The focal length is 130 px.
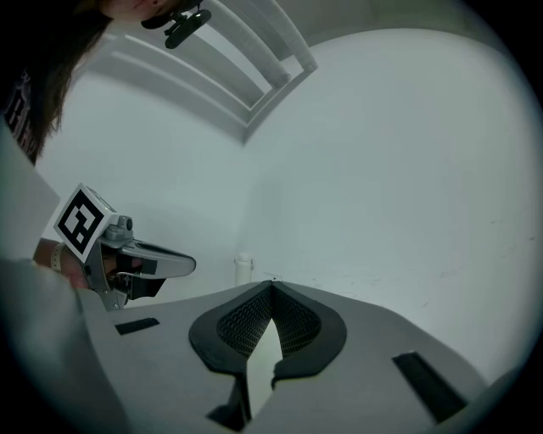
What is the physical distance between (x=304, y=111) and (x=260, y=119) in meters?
0.313

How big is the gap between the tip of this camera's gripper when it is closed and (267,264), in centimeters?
39.9

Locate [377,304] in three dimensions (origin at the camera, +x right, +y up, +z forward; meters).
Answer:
(0.278, -0.235, 0.243)

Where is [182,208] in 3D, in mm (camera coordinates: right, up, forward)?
(-360, 34, 453)

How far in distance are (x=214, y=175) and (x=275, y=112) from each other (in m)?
0.491

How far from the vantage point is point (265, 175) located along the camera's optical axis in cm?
56.7

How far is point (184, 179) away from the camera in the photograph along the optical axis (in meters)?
0.459

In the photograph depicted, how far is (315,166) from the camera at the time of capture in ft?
1.399

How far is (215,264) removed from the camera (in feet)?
1.802

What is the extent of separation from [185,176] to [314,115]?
60.7 cm

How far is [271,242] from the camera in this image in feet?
1.605

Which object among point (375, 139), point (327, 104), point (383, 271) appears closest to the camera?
point (383, 271)

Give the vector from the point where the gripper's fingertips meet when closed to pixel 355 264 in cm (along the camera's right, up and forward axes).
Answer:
(23.4, -8.1, 19.9)

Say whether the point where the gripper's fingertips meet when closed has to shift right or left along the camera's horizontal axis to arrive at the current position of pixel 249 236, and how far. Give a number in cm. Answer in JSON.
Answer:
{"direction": "left", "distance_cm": 9.5}

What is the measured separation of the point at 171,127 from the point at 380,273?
89.7cm

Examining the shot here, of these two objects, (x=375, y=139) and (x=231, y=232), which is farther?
(x=231, y=232)

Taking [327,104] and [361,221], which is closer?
[361,221]

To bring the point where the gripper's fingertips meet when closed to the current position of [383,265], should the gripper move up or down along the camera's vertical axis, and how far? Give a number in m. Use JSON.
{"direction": "down", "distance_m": 0.075}

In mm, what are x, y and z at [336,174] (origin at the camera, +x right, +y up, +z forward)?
(205, 136, 377)

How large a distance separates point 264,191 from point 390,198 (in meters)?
0.458

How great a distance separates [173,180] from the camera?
0.423 metres

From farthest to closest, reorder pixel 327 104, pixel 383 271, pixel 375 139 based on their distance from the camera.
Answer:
pixel 327 104 → pixel 375 139 → pixel 383 271

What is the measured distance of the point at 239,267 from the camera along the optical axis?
0.491 metres

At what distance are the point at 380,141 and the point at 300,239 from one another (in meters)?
0.417

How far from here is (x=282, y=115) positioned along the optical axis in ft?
1.876

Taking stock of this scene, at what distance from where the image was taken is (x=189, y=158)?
0.474m

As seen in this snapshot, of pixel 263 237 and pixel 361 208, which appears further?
pixel 263 237
